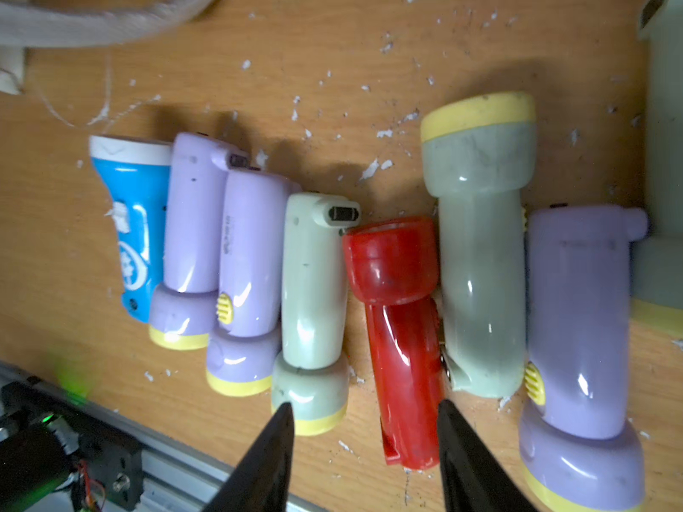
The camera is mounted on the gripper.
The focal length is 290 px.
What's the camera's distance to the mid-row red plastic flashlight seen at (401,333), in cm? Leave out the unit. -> 13.1
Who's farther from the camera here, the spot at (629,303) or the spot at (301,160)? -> spot at (301,160)
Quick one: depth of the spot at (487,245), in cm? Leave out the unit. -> 11.4
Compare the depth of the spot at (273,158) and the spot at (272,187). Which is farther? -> spot at (273,158)
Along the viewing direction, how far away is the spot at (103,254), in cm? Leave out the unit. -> 25.4
